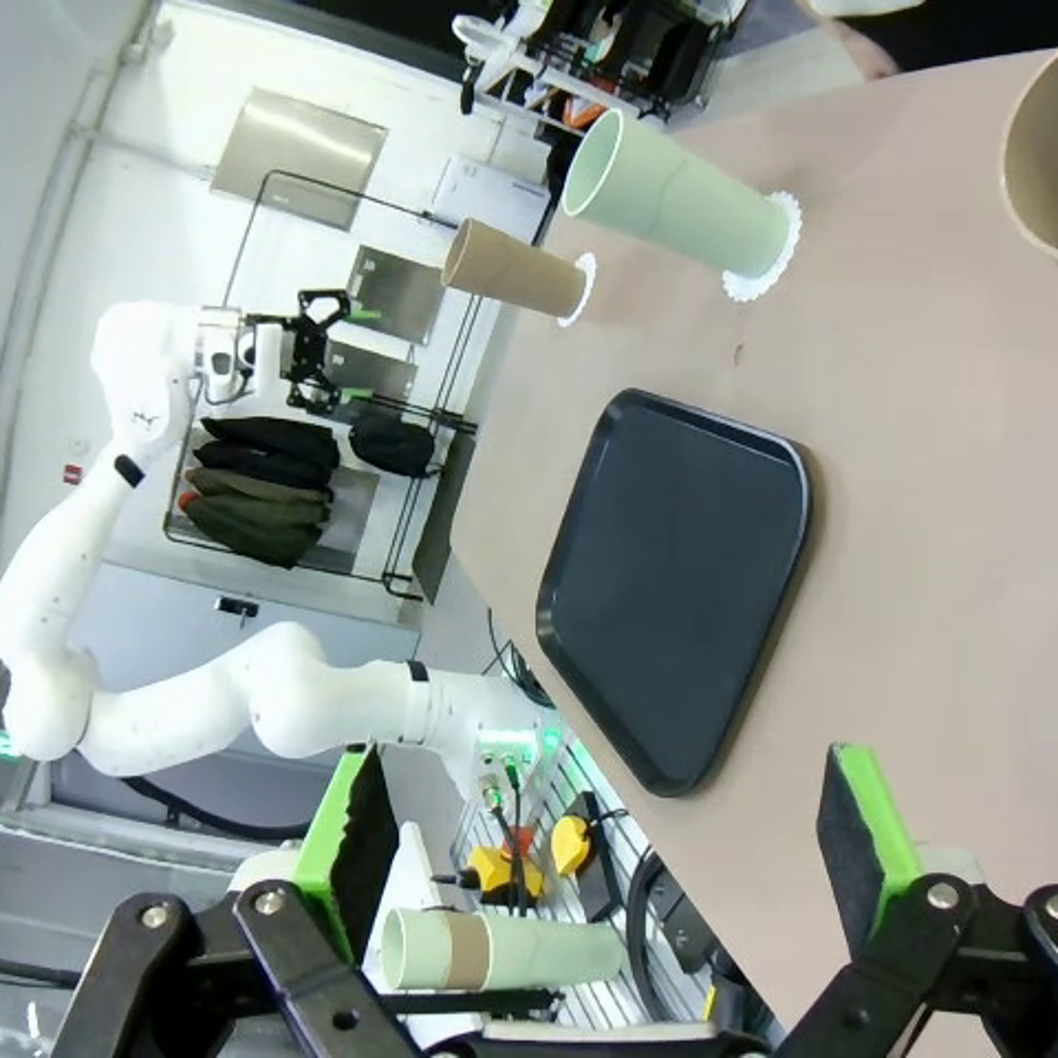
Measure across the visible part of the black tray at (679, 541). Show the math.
Real size ≈ 26.5 cm
Edge pixels: (609, 739), (724, 420)
Apparent size = √((724 - 609)² + (739 - 420)²) = 339 px
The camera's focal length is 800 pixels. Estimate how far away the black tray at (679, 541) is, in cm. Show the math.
Distance = focal length × real size / apparent size = 800 × 26.5 / 339 = 62.5 cm
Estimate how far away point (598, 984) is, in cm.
81.2
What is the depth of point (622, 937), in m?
0.811
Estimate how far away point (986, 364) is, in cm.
38.2
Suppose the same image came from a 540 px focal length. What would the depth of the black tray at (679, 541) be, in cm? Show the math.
Distance = focal length × real size / apparent size = 540 × 26.5 / 339 = 42.2 cm
